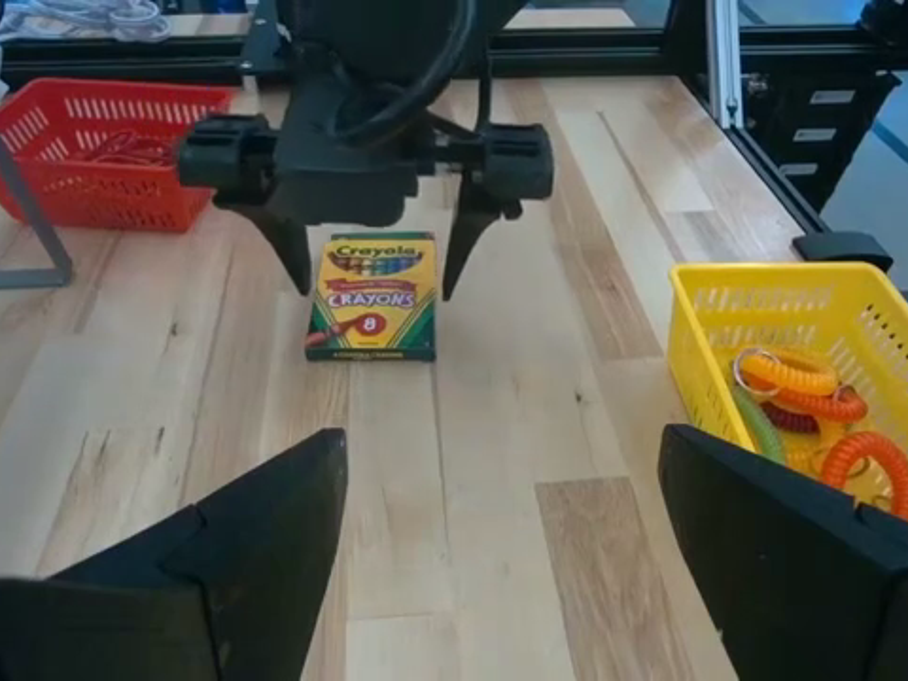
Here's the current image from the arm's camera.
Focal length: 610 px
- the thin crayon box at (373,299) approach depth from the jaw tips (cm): 25.3
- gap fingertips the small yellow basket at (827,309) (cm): 29.2
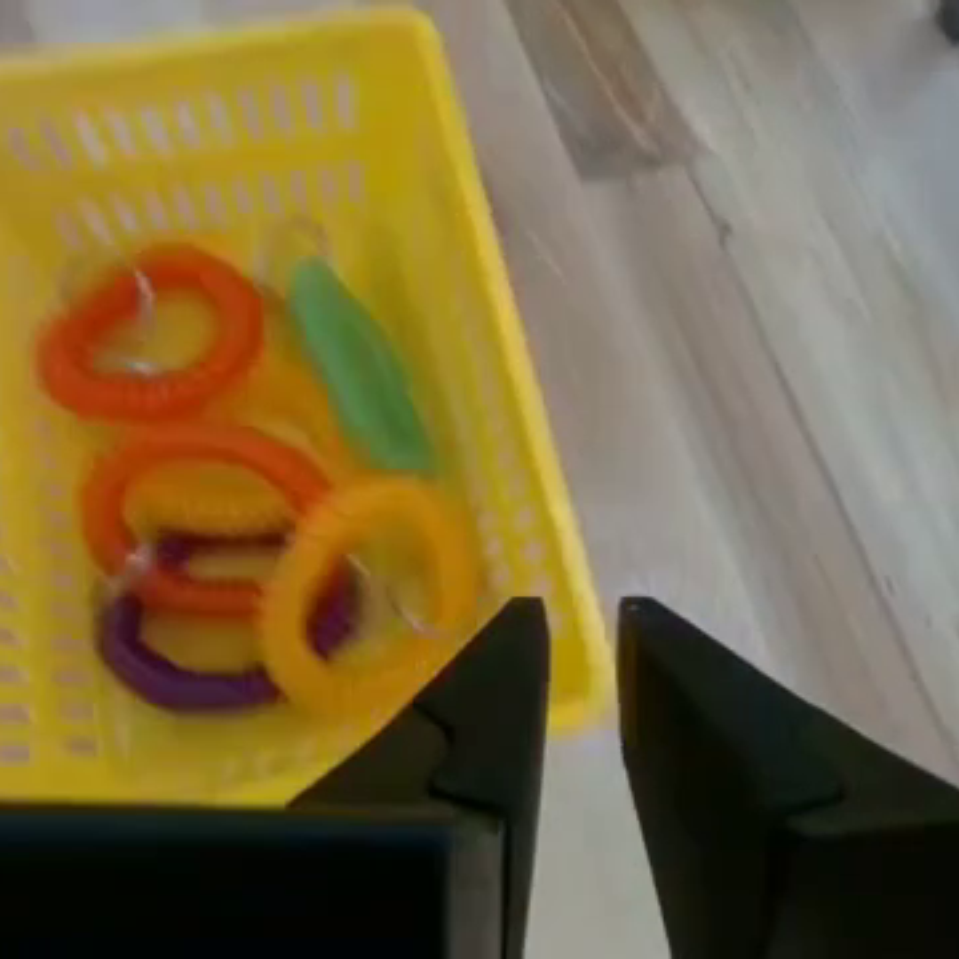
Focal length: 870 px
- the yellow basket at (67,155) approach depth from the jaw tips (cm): 10.8
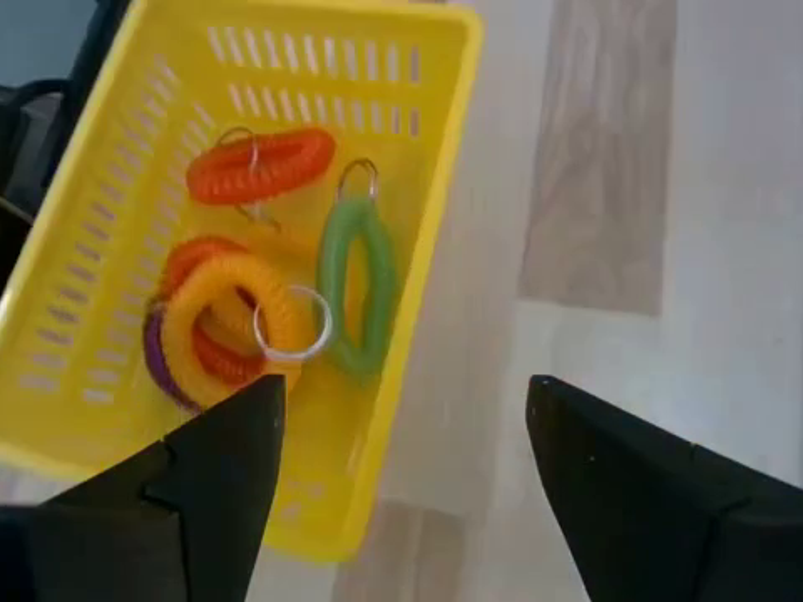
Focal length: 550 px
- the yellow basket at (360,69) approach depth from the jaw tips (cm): 9.9
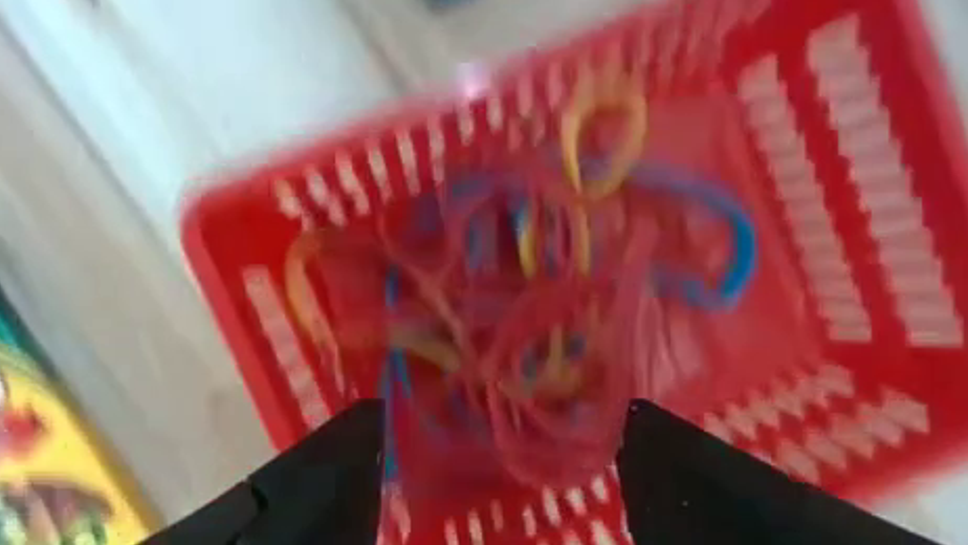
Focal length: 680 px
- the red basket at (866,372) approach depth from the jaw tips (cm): 6.7
